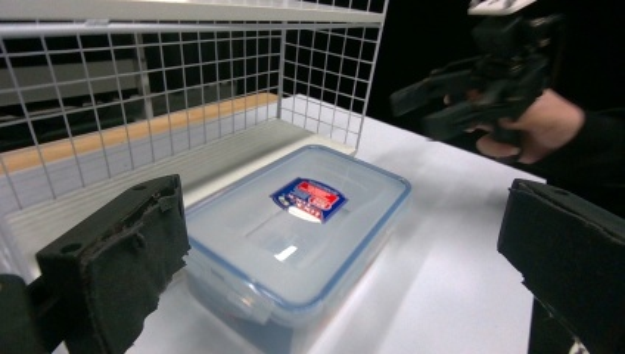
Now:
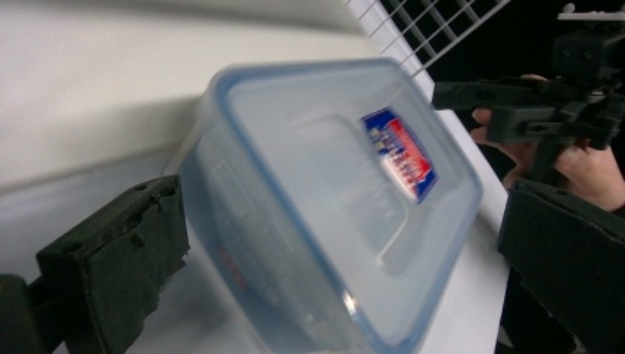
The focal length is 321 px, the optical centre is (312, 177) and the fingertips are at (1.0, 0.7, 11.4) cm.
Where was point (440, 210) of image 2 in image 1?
[353, 218]
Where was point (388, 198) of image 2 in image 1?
[293, 229]
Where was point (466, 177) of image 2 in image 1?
[388, 185]
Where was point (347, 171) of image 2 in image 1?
[261, 229]
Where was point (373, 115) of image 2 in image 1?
[281, 189]
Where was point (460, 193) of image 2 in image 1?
[380, 199]
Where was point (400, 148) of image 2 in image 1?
[304, 198]
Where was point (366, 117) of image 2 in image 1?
[273, 193]
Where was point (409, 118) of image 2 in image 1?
[316, 175]
